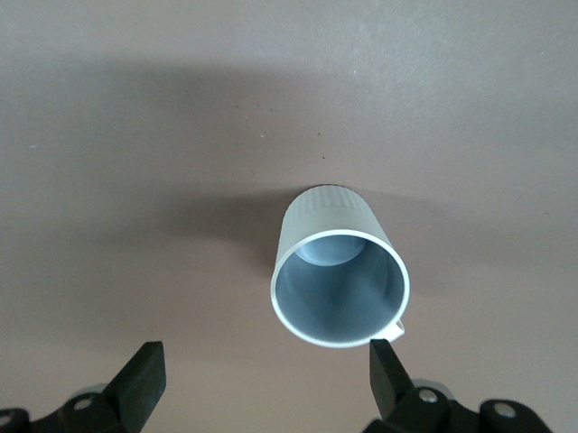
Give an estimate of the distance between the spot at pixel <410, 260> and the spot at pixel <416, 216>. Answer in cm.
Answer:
4.2
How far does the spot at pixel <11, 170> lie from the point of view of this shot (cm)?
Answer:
28.2
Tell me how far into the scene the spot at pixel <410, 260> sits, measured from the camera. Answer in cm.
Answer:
30.2
